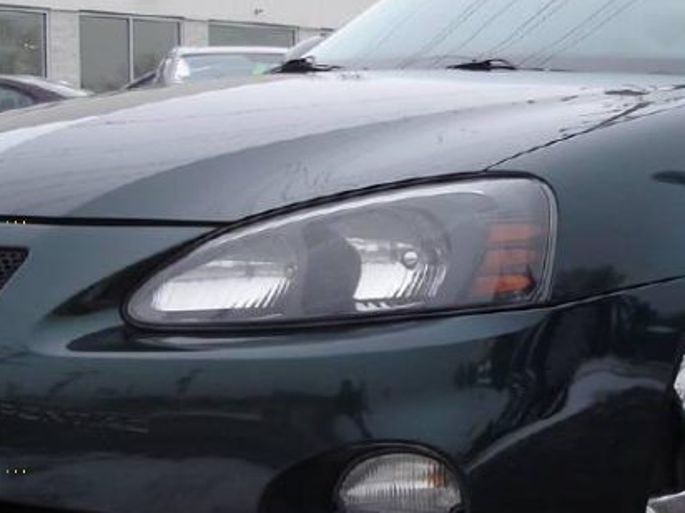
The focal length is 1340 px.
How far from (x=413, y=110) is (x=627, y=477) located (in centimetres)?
74

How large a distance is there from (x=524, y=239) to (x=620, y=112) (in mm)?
418

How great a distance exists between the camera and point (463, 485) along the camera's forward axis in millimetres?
1825

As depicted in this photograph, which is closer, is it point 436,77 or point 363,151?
point 363,151

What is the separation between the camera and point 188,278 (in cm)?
192

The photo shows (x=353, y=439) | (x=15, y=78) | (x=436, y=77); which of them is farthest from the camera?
(x=15, y=78)

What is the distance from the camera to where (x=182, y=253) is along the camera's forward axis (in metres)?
1.94

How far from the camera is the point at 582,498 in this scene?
189cm

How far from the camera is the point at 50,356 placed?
1.91m

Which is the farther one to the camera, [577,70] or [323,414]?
[577,70]

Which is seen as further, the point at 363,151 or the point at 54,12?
the point at 54,12

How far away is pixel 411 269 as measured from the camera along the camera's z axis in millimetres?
1887

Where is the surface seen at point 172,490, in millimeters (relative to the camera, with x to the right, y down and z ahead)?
(-230, 319, 1853)

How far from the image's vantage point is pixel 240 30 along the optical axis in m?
26.8

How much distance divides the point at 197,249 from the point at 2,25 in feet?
74.5

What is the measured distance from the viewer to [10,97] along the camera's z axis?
1286 centimetres

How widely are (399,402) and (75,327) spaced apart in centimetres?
47

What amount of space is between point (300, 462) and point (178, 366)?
0.21 meters

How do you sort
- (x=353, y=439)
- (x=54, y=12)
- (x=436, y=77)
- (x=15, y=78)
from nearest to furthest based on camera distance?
(x=353, y=439) < (x=436, y=77) < (x=15, y=78) < (x=54, y=12)

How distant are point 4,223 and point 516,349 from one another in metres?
0.81

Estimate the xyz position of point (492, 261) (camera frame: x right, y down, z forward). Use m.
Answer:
(0.21, 0.01, 1.89)

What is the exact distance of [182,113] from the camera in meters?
2.45

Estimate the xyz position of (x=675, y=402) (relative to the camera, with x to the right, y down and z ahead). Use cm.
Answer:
(51, 23, 202)
